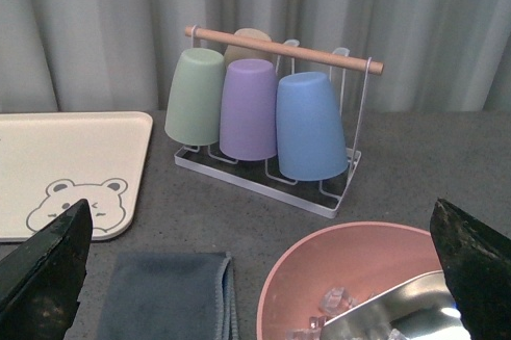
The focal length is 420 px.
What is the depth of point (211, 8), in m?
0.638
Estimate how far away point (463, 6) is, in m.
0.647
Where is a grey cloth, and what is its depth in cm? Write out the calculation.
Location: (169, 309)
Edges: (103, 307), (234, 307)
Size in pixels = 234 - 103 = 131 px
True size ≈ 12.0 cm
Depth = focal length × true size / size in pixels = 420 × 12.0 / 131 = 38.5 cm
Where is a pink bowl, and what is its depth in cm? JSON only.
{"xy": [365, 257], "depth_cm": 34.7}
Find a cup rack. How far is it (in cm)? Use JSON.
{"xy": [321, 198], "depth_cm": 50.4}
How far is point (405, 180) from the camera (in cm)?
54.4
